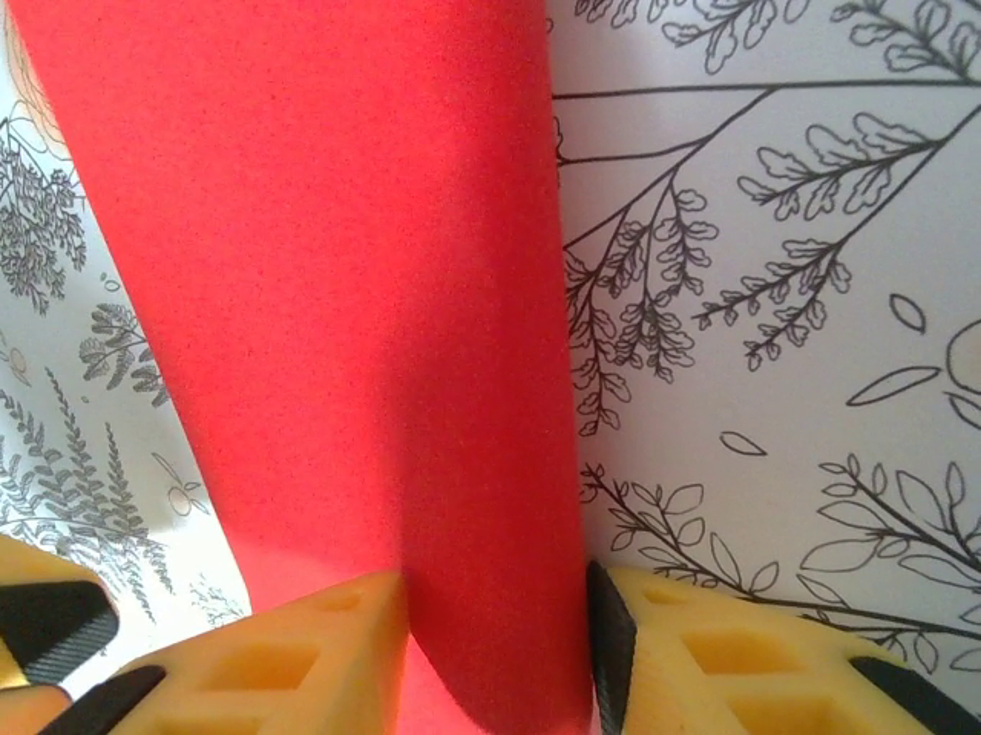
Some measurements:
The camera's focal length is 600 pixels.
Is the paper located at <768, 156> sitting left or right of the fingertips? Horizontally, the paper located at <768, 156> is offset from the gripper to the right.
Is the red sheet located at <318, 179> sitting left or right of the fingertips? Horizontally, the red sheet is offset from the gripper to the left.
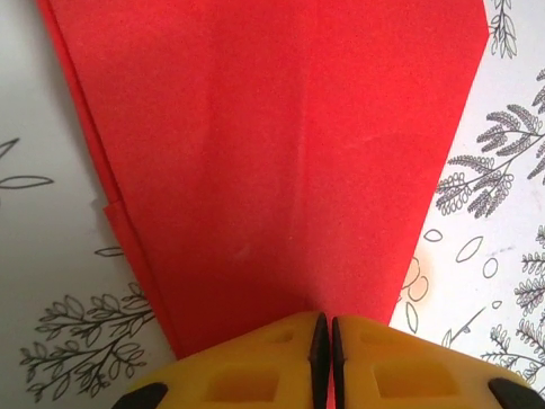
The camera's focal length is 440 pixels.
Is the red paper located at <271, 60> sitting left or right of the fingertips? Horizontally, the red paper is offset from the gripper to the left.
